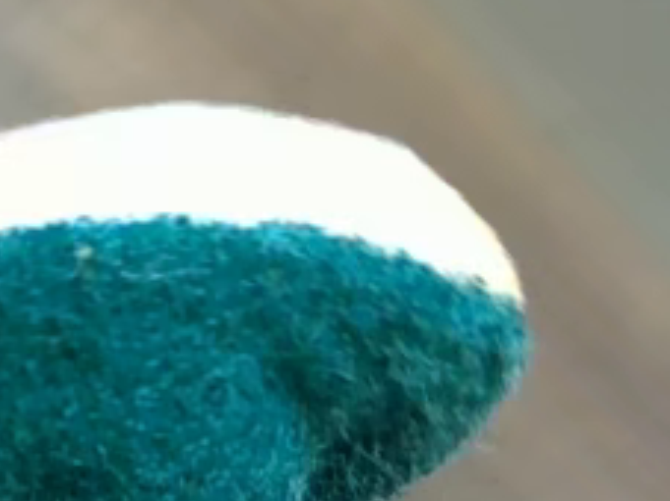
depth of the point at (252, 455)
Use cm.
6.9cm.
Depth reading at the point at (125, 475), in cm?
6.8cm.
If I'm looking through this camera, how far away is the point at (87, 10), in cm?
39.0cm.
How far away does the point at (615, 302) sit from the point where this was shot, in cm?
54.5cm.
For my depth test, please say which of the point at (547, 381) and the point at (169, 16) is the farther object.
The point at (547, 381).
